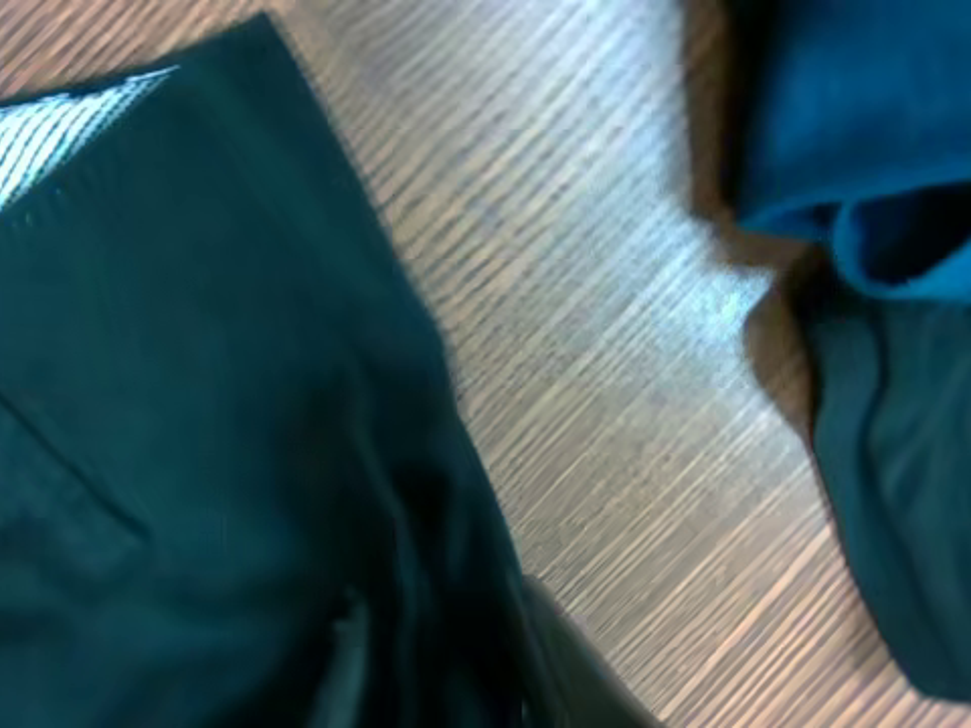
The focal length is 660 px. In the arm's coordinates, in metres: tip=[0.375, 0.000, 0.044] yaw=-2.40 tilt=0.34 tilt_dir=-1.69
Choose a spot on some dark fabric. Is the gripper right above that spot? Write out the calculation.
Dark fabric: at (158, 528)
Spot straight below the gripper: (391, 478)
Error right in the image ≈ -0.047 m
Error up in the image ≈ -0.007 m
Image right, in the arm's axes = (cos(yaw), sin(yaw)) = (cos(-2.40), sin(-2.40)) = (-0.737, -0.675)
Image up, in the arm's axes = (-sin(yaw), cos(yaw)) = (0.675, -0.737)
Move = error right × image right + error up × image up = -0.047 × (-0.737, -0.675) + (-0.007) × (0.675, -0.737) = (0.030, 0.037) m
Target = tip + move = (0.375, 0.000) + (0.030, 0.037) = (0.405, 0.037) m
Distance to move = √(0.030² + 0.037²) = 0.048 m
Lined up (within 0.02 m)? 0.048 ≥ 0.02, so no
